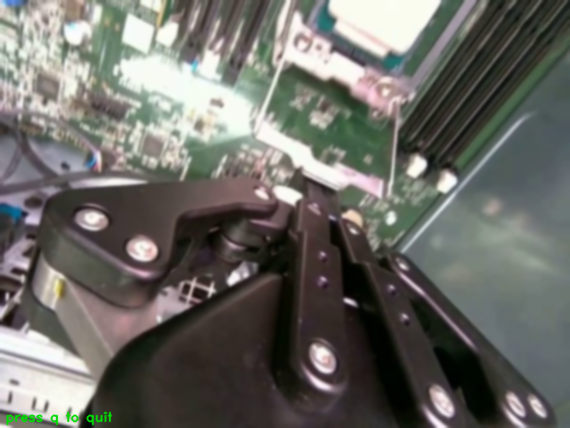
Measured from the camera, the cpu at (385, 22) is 15.5cm away.
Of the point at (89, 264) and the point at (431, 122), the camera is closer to the point at (89, 264).
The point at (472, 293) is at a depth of 22.4cm.
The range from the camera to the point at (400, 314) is 8.5cm.
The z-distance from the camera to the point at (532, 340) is 25.4cm.
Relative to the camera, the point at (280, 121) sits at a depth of 18.9cm.
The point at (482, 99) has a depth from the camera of 17.8cm.
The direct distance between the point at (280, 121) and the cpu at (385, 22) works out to 6.8cm.
